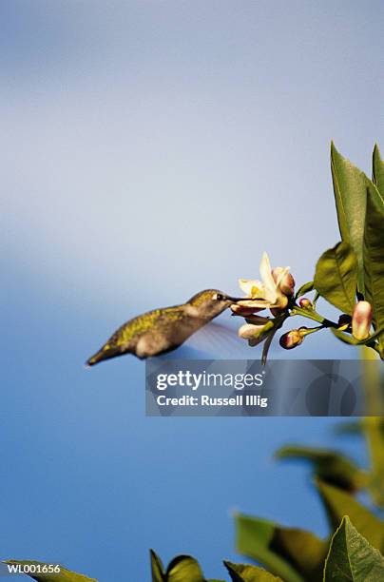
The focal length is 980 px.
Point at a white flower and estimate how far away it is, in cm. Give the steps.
Position in the image: (267, 287)
Endpoints: (240, 305), (289, 273)
Span in the image = √((289 - 240)² + (305 - 273)²) = 59 px
Physical span ≈ 3.0 cm
Depth = focal length · physical span / span in the image = 980 · 3.0 / 59 = 49.8 cm
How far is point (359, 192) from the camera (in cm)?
47.9
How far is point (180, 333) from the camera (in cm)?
71.4
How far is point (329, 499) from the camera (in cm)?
54.8
